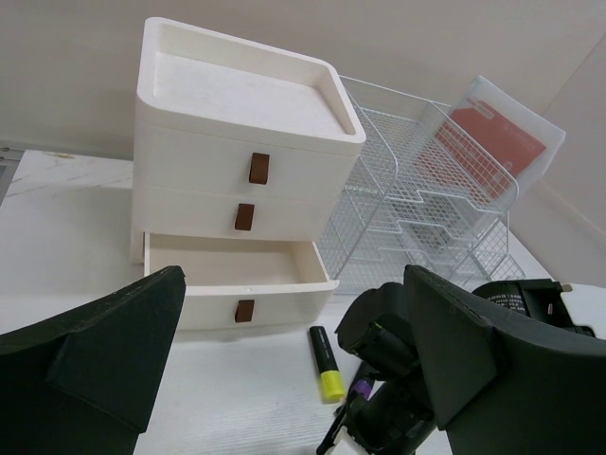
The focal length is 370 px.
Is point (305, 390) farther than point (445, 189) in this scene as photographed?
No

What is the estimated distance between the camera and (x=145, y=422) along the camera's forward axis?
11.6 cm

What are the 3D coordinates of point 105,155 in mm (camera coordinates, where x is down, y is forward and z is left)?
(-146, 700, 381)

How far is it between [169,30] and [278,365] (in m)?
0.456

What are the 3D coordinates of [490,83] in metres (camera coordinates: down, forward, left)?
(-0.281, 0.693, -0.348)

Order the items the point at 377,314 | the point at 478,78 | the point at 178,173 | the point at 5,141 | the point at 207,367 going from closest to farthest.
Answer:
the point at 377,314
the point at 178,173
the point at 207,367
the point at 5,141
the point at 478,78

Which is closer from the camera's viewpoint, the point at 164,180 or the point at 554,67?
the point at 164,180

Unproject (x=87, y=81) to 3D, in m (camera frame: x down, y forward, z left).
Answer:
(-0.250, 0.607, 0.361)

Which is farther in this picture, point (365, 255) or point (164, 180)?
point (365, 255)

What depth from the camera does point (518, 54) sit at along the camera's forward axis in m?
0.771

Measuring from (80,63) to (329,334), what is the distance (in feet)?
1.897

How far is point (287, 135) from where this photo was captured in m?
0.418

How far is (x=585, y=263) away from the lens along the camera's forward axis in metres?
0.817

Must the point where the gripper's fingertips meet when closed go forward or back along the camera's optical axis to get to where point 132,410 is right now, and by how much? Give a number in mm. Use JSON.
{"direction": "back", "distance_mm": 43}

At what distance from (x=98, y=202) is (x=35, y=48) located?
9.69 inches

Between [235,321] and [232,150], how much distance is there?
0.707ft

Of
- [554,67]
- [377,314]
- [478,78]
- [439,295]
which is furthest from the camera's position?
[554,67]

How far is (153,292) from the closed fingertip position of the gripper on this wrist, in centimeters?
5.2

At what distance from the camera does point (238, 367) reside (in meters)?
0.464

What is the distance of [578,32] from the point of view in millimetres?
770

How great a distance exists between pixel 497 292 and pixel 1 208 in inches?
25.00

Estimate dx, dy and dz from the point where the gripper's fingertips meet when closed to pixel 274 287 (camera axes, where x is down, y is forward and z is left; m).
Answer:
(0.054, 0.325, 0.034)

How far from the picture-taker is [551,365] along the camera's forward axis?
0.198 ft

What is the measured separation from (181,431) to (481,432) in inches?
15.27

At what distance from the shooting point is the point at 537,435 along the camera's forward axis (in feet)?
0.224

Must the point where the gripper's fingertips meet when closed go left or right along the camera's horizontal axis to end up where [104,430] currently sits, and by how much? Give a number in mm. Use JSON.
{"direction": "left", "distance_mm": 45}

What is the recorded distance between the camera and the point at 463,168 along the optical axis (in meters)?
0.717
